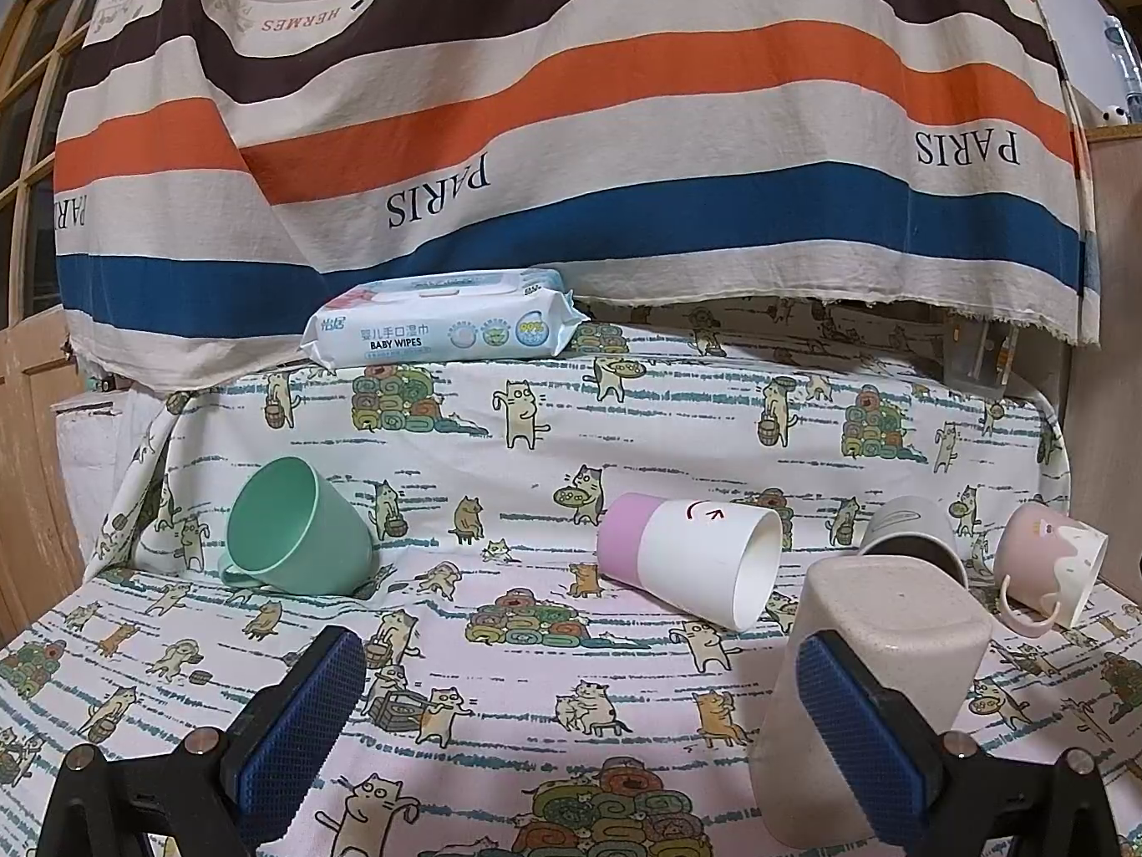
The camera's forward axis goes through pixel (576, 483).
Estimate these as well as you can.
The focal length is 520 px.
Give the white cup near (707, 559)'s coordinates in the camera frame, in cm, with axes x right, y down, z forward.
(7.4, 4.4, 28.6)
